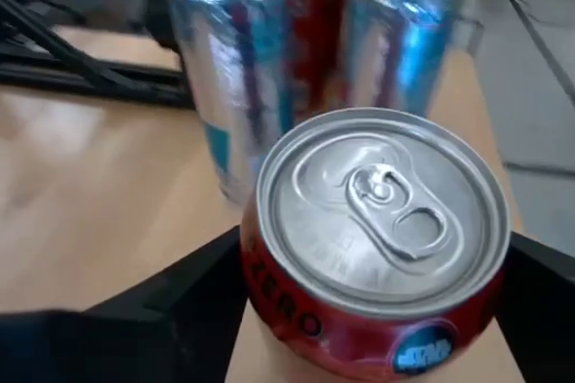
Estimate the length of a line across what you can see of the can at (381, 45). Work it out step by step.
Actual span ≈ 4.7 cm
Endpoints: (343, 41), (444, 52)
Span in the image = sqrt((444 - 343)^2 + (52 - 41)^2) = 102 px
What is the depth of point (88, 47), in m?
0.669
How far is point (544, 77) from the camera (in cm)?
248.5
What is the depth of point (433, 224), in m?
0.079
